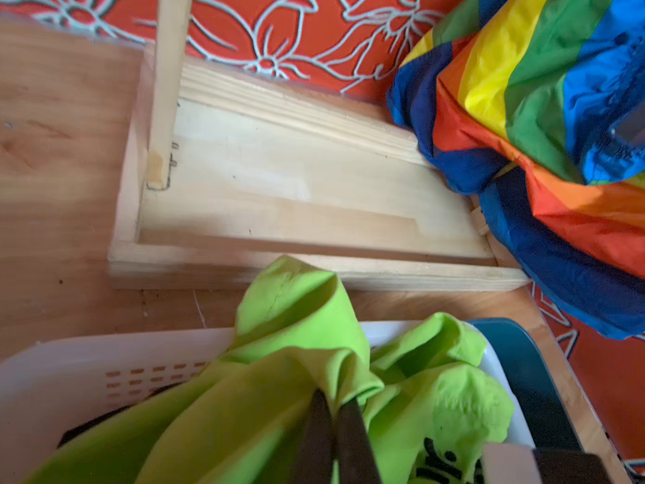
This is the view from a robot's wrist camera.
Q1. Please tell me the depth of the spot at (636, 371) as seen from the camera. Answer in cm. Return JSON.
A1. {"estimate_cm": 49.9}

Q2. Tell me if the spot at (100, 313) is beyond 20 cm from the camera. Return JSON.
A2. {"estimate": true}

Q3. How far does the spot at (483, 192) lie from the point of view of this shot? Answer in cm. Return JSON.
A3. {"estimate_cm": 51.2}

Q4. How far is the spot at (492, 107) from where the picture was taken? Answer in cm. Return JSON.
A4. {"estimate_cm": 39.2}

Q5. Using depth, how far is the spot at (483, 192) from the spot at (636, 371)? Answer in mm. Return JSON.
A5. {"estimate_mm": 367}

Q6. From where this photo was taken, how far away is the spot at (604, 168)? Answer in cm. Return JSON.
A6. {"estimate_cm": 33.3}

